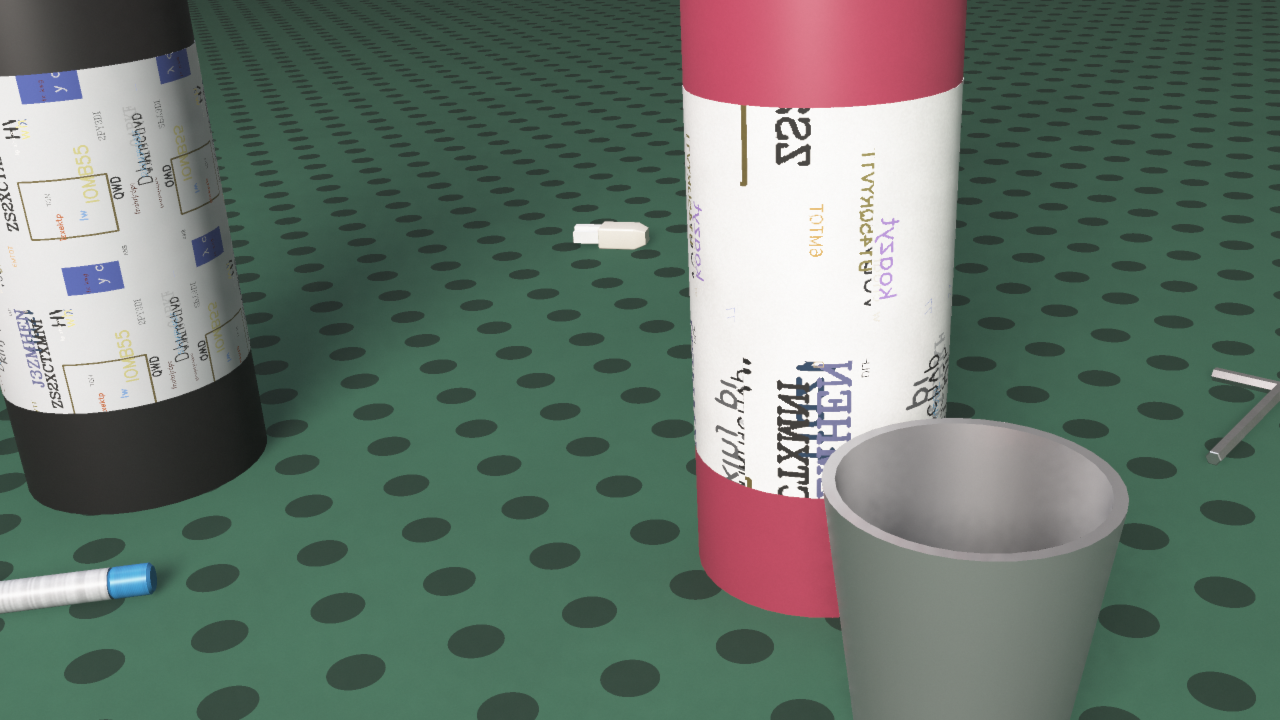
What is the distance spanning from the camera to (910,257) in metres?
0.33

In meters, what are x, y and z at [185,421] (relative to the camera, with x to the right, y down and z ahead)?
(-0.162, 0.022, 0.445)

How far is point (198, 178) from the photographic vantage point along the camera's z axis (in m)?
0.43

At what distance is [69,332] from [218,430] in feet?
0.21

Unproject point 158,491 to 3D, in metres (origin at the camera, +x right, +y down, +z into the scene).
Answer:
(-0.172, 0.047, 0.447)

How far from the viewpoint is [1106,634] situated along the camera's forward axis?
0.35 m

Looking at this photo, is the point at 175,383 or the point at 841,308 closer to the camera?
the point at 841,308

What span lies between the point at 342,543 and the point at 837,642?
0.17 m

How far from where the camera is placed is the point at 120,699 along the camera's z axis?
0.35m

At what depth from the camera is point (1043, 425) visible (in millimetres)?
476

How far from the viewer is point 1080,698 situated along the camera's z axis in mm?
329

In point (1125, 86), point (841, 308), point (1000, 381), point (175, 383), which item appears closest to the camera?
point (841, 308)

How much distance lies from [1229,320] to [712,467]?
0.32 meters

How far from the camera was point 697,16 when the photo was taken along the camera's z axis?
321 millimetres

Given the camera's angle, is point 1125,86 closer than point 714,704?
No

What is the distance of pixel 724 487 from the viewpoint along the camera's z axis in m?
0.37

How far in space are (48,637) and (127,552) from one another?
48 millimetres

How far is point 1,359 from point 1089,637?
0.36m

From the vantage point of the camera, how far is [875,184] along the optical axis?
0.32 m

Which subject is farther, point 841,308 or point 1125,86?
point 1125,86

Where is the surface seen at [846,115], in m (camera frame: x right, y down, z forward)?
(0.051, -0.061, 0.310)

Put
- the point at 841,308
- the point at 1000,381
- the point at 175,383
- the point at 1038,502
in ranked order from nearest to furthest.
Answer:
the point at 1038,502
the point at 841,308
the point at 175,383
the point at 1000,381

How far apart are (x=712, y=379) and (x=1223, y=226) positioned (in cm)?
45.4
